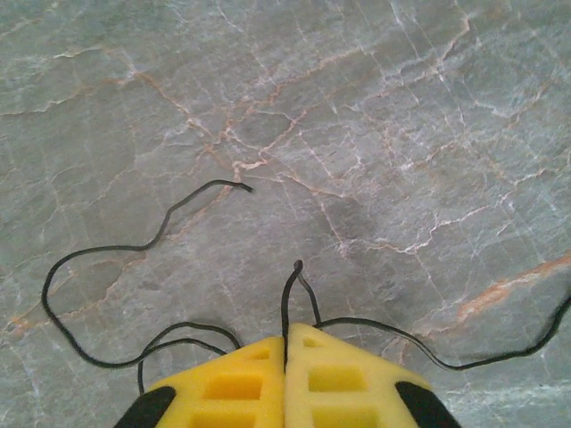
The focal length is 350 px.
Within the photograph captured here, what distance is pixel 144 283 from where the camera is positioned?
0.15m

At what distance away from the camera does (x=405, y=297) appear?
13.3cm

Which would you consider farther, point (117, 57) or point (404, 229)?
point (117, 57)

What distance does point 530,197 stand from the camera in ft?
0.42

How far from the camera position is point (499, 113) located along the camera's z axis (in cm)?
13.0

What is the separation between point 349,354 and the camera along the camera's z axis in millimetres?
75

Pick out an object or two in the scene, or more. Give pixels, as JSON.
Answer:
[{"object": "black cable", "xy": [108, 249]}]

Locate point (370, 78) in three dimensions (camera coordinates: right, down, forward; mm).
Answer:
(35, -54, 139)

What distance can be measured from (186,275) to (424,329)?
96 millimetres

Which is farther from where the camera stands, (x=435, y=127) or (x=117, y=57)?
(x=117, y=57)

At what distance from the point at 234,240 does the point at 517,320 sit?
0.11m

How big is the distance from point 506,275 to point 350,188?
65 mm

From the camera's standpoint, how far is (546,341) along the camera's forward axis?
0.12m

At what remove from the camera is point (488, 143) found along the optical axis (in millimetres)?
131

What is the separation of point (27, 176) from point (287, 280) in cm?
13.0

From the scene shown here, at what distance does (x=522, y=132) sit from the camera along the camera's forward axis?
129 millimetres

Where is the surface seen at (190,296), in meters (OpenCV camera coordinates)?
(-0.038, 0.034, 0.146)
